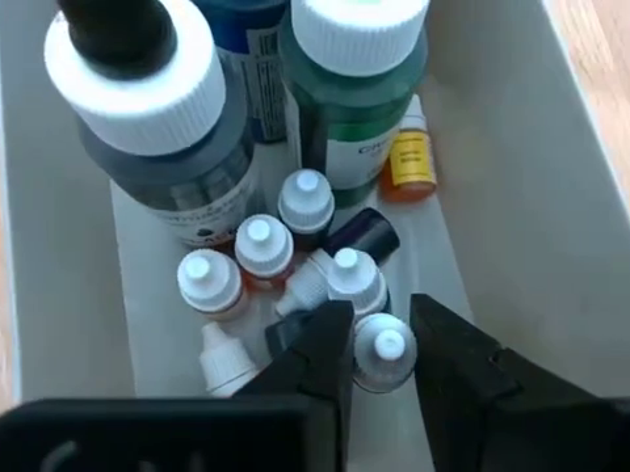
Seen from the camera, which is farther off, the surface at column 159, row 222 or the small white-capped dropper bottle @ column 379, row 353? the surface at column 159, row 222
